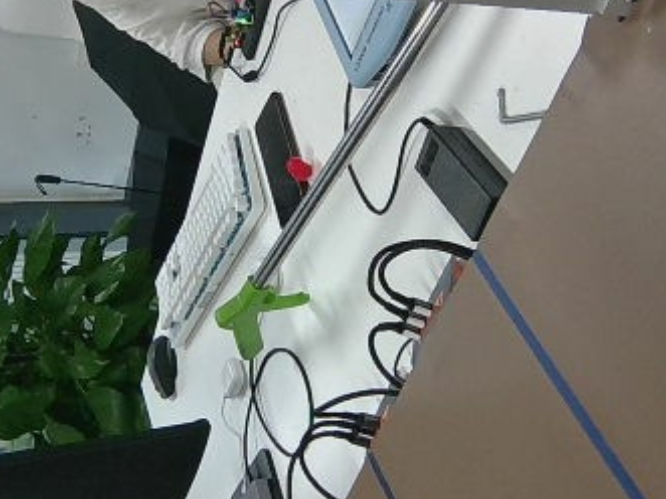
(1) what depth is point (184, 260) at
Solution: approx. 141.9 centimetres
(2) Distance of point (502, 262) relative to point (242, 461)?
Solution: approx. 74.4 centimetres
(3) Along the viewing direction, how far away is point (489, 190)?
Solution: approx. 73.8 centimetres
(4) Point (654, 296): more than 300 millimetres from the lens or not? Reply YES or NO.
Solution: YES
